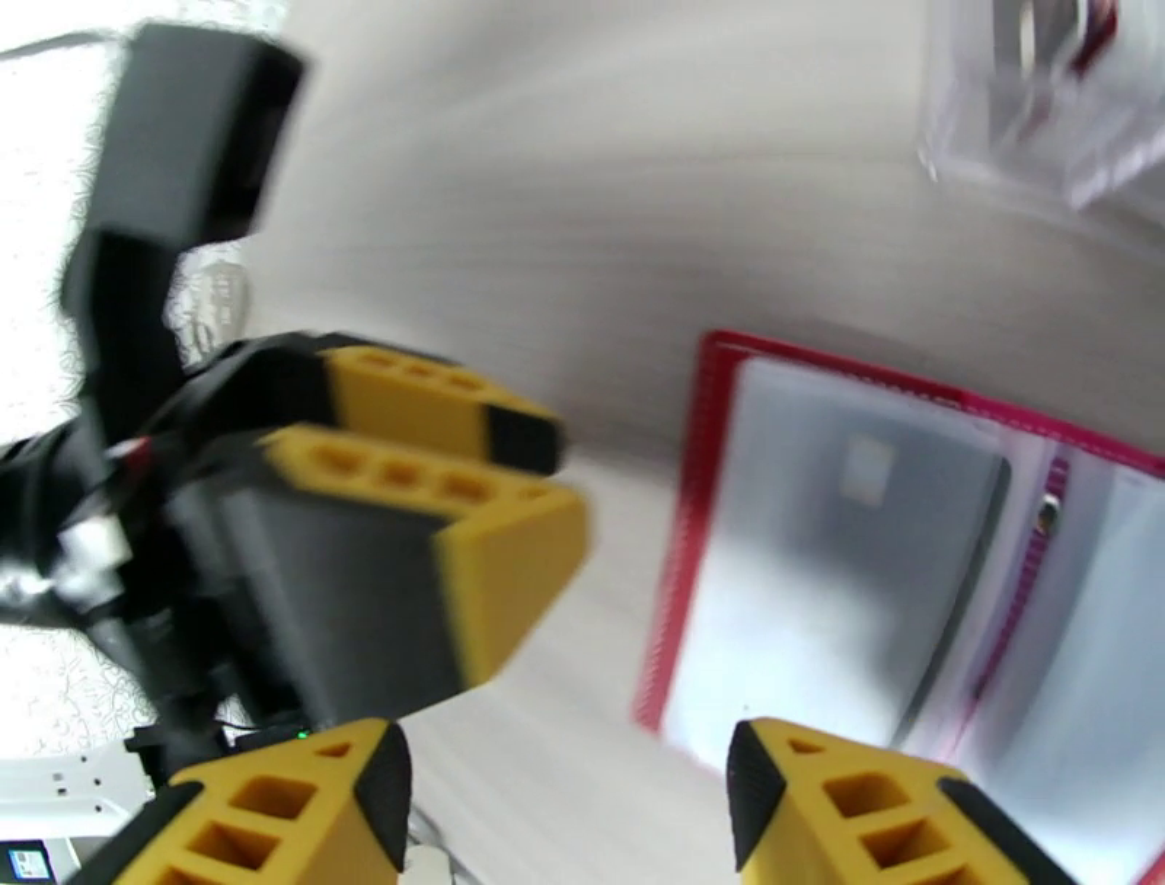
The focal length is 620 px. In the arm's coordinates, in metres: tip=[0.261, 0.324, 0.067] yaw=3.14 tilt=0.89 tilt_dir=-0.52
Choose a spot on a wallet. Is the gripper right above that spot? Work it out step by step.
Wallet: pixel (912, 564)
Going straight down, the gripper lands at: (773, 652)
Gap right in the picture ~ 0.030 m
Gap up in the picture ~ 0.025 m
Picture right, in the arm's axes = (cos(yaw), sin(yaw)) = (cos(3.14), sin(3.14)) = (-1.000, 0.002)
Picture up, in the arm's axes = (-sin(yaw), cos(yaw)) = (-0.002, -1.000)
Move = gap right * picture right + gap up * picture up = 0.030 * (-1.000, 0.002) + 0.025 * (-0.002, -1.000) = (-0.030, -0.025) m
New position = tip + move = (0.261, 0.324) + (-0.030, -0.025) = (0.231, 0.299) m
Distance to move = sqrt((-0.030)**2 + (-0.025)**2) = 0.039 m
Lined up (within 0.02 m)? 0.039 >= 0.02, so no
